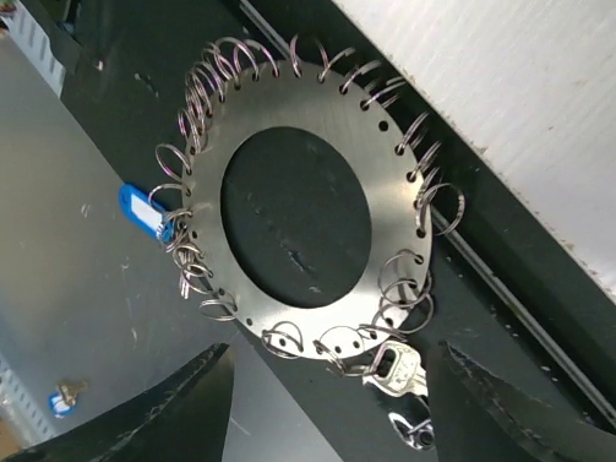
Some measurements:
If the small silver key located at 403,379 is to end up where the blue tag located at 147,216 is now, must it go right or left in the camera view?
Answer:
left
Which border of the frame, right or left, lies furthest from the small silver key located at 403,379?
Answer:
left
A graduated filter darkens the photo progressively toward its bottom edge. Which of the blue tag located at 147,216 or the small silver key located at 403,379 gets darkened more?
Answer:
the small silver key
